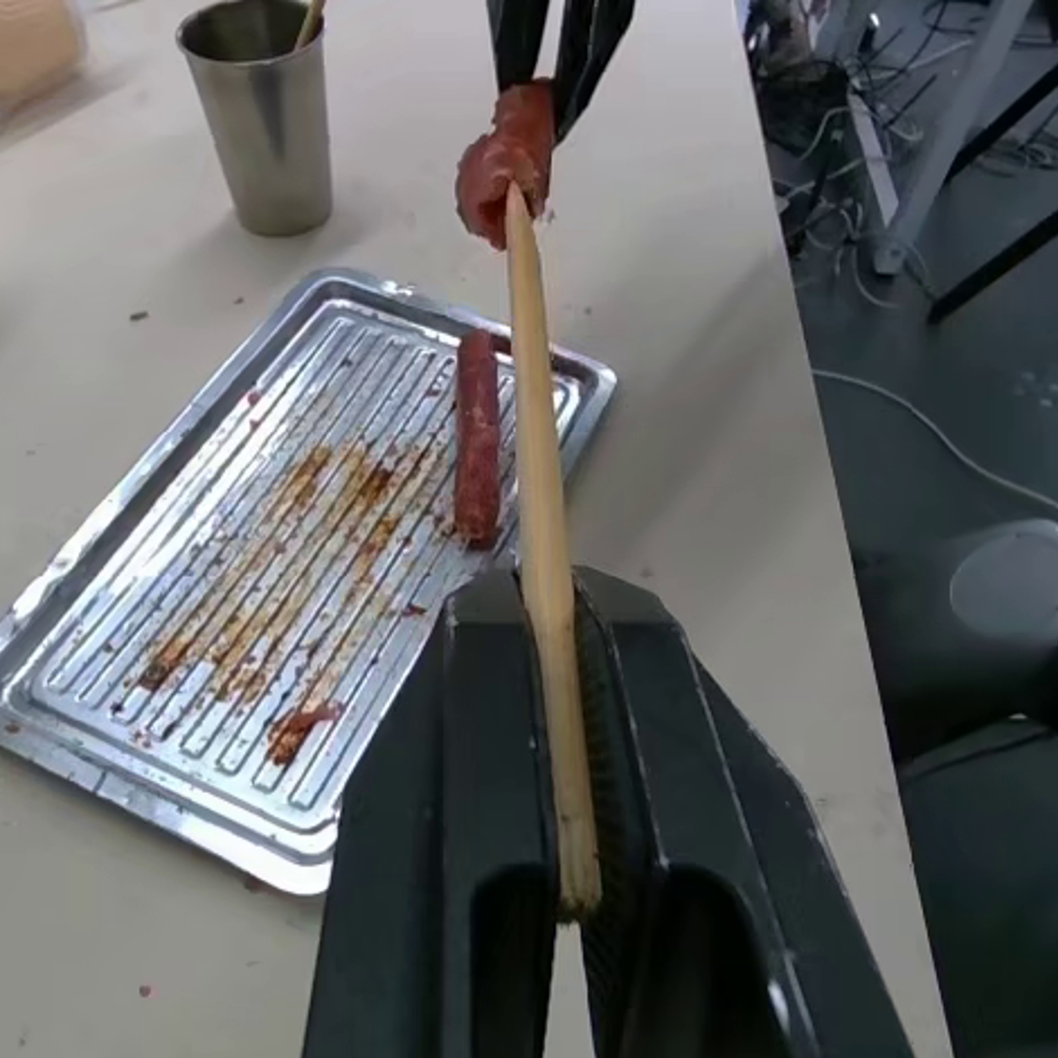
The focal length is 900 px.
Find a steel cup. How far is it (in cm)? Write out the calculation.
Location: (259, 113)
Endpoints: (209, 121), (328, 116)
Span in the image = sqrt((328 - 209)^2 + (121 - 116)^2) = 119 px
Real span ≈ 5.2 cm
Distance from the camera = focal length * real span / span in the image = 900 * 5.2 / 119 = 39.3 cm
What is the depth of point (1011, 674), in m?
0.42
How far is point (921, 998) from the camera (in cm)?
22.3
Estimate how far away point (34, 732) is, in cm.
26.1
